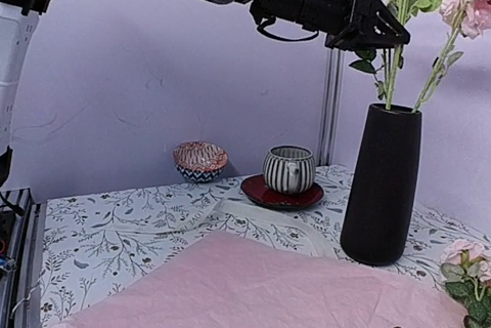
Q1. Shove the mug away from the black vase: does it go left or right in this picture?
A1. Left

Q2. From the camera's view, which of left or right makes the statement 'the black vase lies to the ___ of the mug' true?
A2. Right

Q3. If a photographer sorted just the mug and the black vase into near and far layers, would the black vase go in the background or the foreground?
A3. The foreground

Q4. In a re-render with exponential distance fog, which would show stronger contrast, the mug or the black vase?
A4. The black vase

